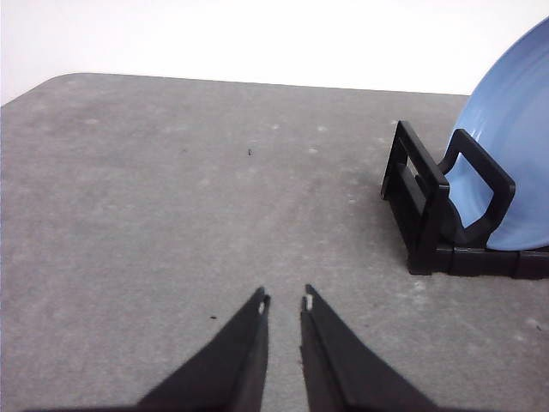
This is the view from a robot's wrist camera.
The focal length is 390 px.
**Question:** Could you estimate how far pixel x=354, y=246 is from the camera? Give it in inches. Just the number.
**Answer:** 12.9

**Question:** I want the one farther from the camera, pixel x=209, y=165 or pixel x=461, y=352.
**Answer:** pixel x=209, y=165

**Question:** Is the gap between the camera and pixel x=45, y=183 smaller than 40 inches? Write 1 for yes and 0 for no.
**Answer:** 1

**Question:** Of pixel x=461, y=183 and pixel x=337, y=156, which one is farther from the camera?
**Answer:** pixel x=337, y=156

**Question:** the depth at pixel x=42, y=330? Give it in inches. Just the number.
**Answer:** 9.5

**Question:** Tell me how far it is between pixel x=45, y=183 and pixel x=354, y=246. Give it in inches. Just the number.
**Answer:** 11.9

